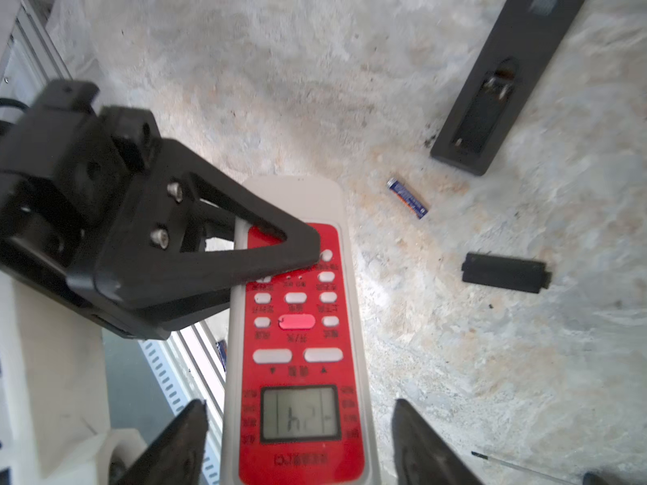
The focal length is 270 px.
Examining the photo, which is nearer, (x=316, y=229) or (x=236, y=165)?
(x=316, y=229)

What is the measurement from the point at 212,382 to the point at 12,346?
1.050 ft

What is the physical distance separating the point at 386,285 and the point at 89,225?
23.9cm

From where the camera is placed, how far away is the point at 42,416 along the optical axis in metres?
0.07

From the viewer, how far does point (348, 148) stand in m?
0.28

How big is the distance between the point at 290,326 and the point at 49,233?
8.4 cm

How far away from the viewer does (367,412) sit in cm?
9.6

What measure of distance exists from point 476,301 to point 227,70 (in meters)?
0.34

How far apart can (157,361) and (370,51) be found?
0.45 metres

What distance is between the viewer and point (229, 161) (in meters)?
0.32

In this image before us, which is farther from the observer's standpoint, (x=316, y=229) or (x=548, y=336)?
(x=548, y=336)

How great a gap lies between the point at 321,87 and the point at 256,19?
106mm

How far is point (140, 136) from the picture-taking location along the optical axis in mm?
96

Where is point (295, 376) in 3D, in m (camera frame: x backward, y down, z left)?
(-0.096, 0.046, 0.011)

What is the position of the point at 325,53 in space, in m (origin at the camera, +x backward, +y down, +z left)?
(-0.278, -0.170, 0.001)

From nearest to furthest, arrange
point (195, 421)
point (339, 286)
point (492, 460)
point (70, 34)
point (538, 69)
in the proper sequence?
point (195, 421)
point (339, 286)
point (538, 69)
point (492, 460)
point (70, 34)

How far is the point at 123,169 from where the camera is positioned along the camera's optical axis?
0.10 meters

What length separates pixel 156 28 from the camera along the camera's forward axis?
339mm

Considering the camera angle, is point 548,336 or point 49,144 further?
point 548,336

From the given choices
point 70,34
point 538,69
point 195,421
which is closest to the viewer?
point 195,421

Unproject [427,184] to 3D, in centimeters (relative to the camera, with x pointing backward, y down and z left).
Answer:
(-25.8, -4.6, -9.0)

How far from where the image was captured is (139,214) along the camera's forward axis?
9.1cm

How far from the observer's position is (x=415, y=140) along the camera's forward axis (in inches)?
10.19
